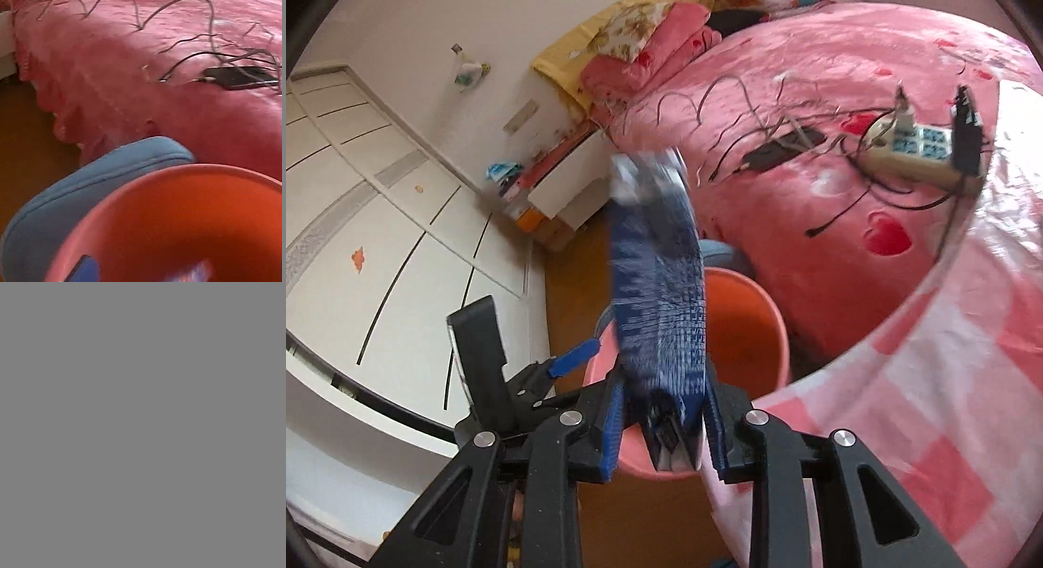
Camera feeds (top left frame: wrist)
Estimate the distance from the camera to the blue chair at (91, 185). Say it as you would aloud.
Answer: two hundred thirty-five millimetres
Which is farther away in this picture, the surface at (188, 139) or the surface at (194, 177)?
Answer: the surface at (188, 139)
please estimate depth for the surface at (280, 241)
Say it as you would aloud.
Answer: one hundred ninety-three millimetres
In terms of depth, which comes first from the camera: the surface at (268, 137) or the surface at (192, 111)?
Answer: the surface at (268, 137)
